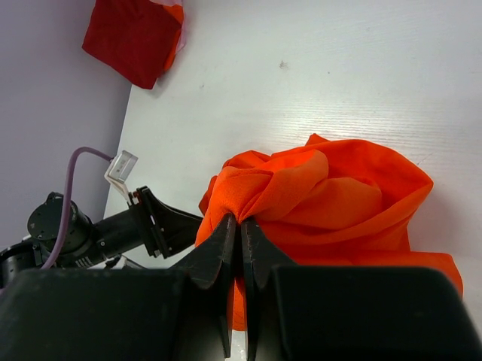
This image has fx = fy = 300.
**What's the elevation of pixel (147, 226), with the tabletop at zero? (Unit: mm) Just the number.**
166

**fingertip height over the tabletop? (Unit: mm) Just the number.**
295

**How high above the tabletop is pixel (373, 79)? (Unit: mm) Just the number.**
0

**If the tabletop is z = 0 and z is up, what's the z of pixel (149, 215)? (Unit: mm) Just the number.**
165

